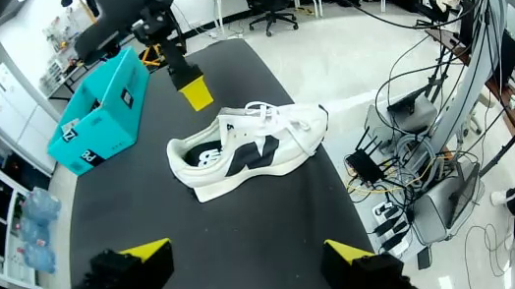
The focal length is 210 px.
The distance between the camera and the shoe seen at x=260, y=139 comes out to 12.8 inches.
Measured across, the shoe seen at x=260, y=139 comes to 4.6 inches.
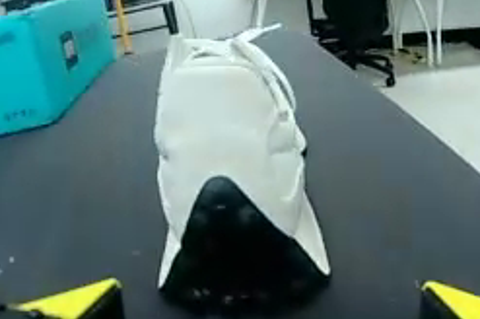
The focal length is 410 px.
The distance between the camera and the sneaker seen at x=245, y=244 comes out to 7.1 inches.
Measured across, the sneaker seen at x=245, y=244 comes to 2.7 inches.
